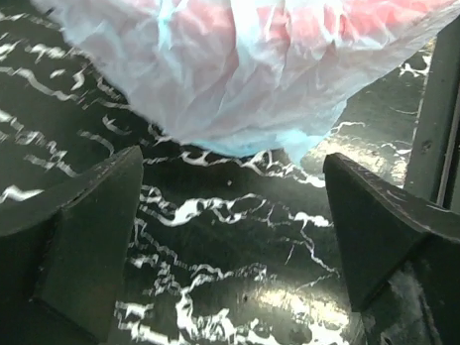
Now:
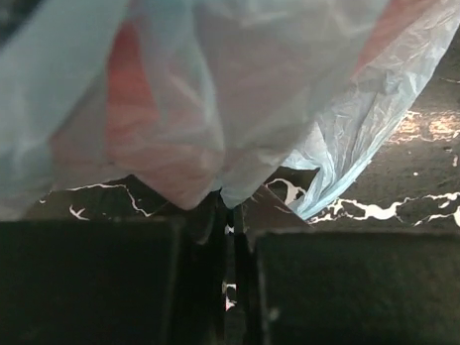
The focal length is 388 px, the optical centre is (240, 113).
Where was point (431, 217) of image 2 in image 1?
hidden
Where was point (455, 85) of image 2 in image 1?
[393, 112]
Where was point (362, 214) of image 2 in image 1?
[303, 179]
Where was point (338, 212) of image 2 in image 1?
[288, 173]
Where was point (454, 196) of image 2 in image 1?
hidden
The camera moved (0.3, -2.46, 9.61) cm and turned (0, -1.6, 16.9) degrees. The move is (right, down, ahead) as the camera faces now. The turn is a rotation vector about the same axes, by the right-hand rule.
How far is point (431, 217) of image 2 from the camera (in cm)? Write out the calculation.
Same point in image 1: hidden, so can't triangulate
Depth ~ 23.5 cm
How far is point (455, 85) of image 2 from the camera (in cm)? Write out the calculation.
Same point in image 1: (393, 112)
Lens distortion: small
Corrected for the turn = (393, 112) rotated by (0, 1.6, -16.9) degrees = (398, 65)
Shift in x = 398 - 455 = -57 px
Pixels from centre = 398 - 240 = 158 px
Depth = (focal length * move right - pixels from centre * move ahead) / shift = (388 * 0.3 - 158 * 9.61) / (-57) = (116.4 - 1518.38) / (-57) = -1401.98 / (-57) = 24.6 cm
